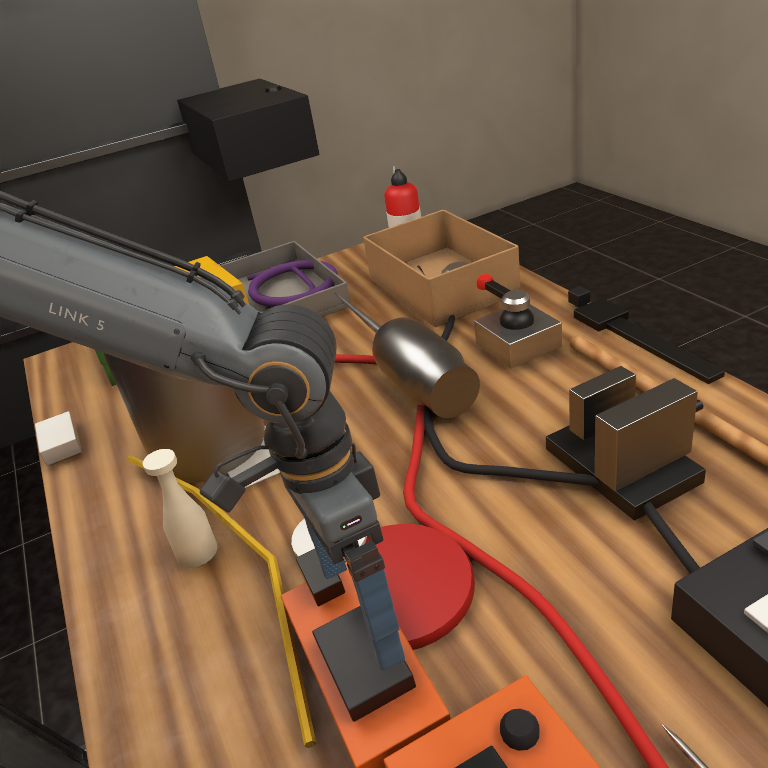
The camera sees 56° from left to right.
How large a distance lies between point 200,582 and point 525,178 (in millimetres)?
3354

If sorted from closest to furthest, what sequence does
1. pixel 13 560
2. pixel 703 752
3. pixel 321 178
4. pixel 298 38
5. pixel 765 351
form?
1. pixel 703 752
2. pixel 13 560
3. pixel 765 351
4. pixel 298 38
5. pixel 321 178

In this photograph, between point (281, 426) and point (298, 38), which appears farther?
point (298, 38)

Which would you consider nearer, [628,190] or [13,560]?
[13,560]

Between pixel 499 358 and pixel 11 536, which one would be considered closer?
pixel 499 358

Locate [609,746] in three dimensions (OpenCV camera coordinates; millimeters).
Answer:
(215, 346, 694)

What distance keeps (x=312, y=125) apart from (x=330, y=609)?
175.3 cm

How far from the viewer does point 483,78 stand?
3486mm

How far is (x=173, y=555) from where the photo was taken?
3.267ft

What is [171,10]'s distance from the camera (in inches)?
90.14

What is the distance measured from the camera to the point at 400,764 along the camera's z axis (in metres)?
0.658

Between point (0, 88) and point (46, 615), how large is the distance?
1.540 m

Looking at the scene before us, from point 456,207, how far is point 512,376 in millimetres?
2668

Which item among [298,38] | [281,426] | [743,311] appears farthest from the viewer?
[298,38]

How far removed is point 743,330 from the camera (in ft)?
8.453

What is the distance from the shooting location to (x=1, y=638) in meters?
1.908

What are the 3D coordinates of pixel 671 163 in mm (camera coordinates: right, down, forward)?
(1332, -1022, 3372)

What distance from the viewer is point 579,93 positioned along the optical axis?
12.292ft

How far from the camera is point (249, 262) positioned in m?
1.706

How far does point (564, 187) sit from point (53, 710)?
341.8 cm

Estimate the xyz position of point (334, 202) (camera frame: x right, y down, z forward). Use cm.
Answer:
(-23.3, -85.2, 341.8)

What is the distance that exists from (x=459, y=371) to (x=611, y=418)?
0.277 meters

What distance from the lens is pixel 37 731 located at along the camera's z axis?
4.071ft
